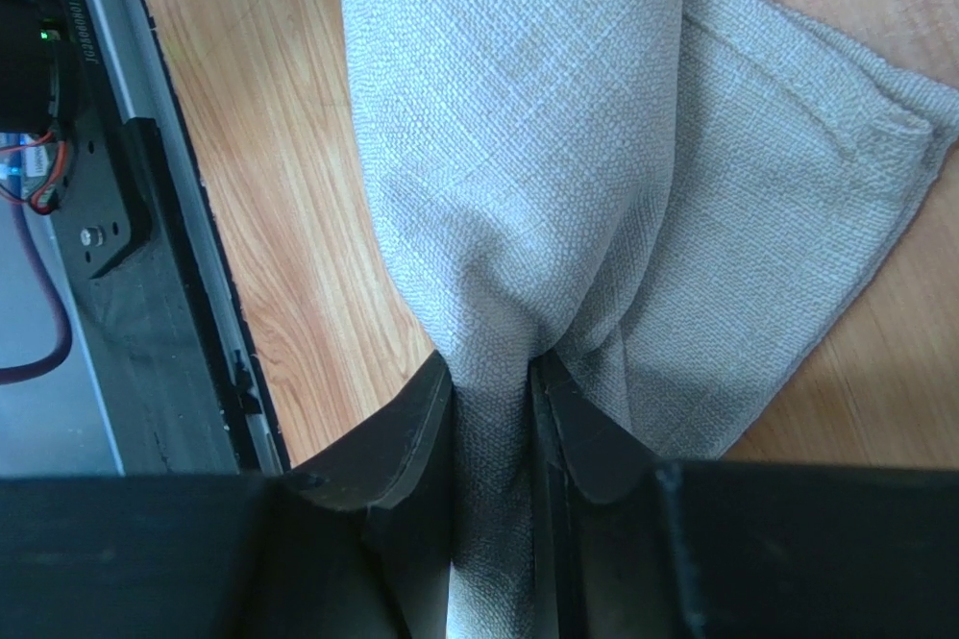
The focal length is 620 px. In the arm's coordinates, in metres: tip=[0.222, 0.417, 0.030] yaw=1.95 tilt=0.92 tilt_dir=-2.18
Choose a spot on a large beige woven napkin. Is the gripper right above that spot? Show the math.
Large beige woven napkin: at (651, 157)
Spot straight below the gripper: (526, 349)
Gap right in the picture ~ 0.040 m
Gap up in the picture ~ 0.046 m
Picture right, in the arm's axes = (cos(yaw), sin(yaw)) = (cos(1.95), sin(1.95)) = (-0.370, 0.929)
Picture up, in the arm's axes = (-sin(yaw), cos(yaw)) = (-0.929, -0.370)
Move = gap right * picture right + gap up * picture up = 0.040 * (-0.370, 0.929) + 0.046 * (-0.929, -0.370) = (-0.058, 0.020) m
Target = tip + move = (0.222, 0.417) + (-0.058, 0.020) = (0.164, 0.437) m
Distance to move = sqrt((-0.058)**2 + 0.020**2) = 0.061 m
Lined up (within 0.02 m)? 0.061 >= 0.02, so no
